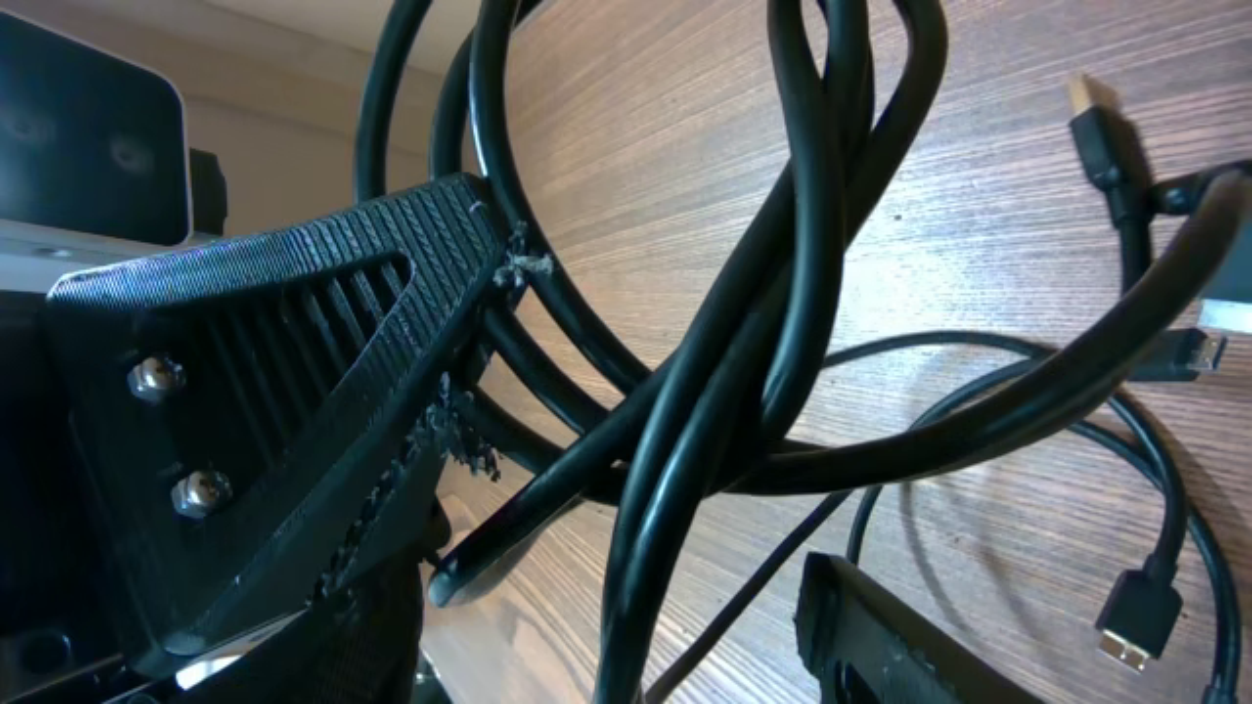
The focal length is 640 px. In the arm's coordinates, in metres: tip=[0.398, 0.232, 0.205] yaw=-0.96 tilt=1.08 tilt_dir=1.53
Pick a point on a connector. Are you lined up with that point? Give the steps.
Connector: at (1141, 613)
Going straight down, the gripper lands at: (1142, 505)
Offset right in the picture ≈ -0.001 m
Offset up in the picture ≈ -0.035 m
Picture right, in the arm's axes = (cos(yaw), sin(yaw)) = (cos(-0.96), sin(-0.96)) = (0.574, -0.819)
Picture up, in the arm's axes = (-sin(yaw), cos(yaw)) = (0.819, 0.574)
Move = offset right × picture right + offset up × picture up = -0.001 × (0.574, -0.819) + (-0.035) × (0.819, 0.574) = (-0.029, -0.019) m
Target = tip + move = (0.398, 0.232) + (-0.029, -0.019) = (0.369, 0.213) m
Distance to move = √((-0.029)² + (-0.019)²) = 0.035 m
Lined up (within 0.02 m)? 0.035 ≥ 0.02, so no
